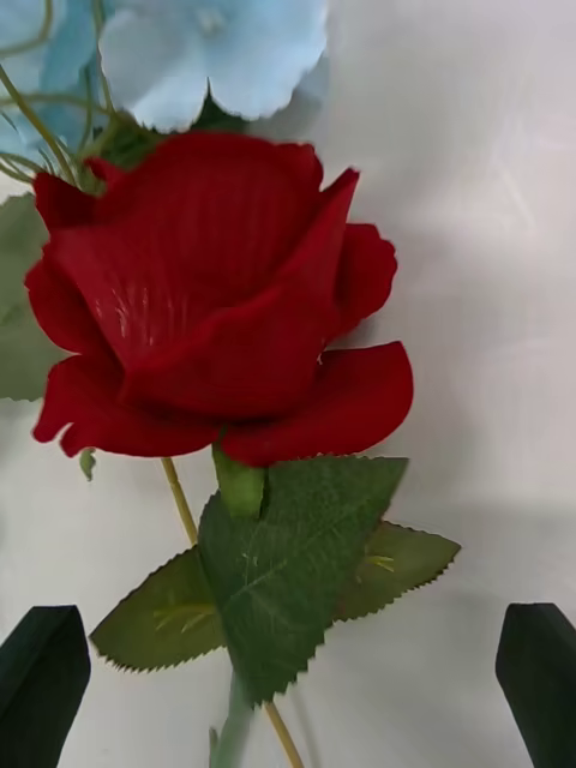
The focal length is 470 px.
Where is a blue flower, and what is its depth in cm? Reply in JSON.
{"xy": [165, 65], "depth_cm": 10.2}
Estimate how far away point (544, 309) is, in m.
0.12
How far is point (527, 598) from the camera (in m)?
0.12
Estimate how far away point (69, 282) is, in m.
0.11
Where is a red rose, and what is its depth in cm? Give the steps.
Location: (192, 292)
Edges: (210, 135), (225, 450)
Size in the image = √((225 - 210)² + (450 - 135)²) = 315 px
Actual size ≈ 6.3 cm
Depth = focal length · actual size / size in the image = 470 · 6.3 / 315 = 9.4 cm
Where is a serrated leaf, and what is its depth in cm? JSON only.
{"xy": [299, 537], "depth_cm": 7.9}
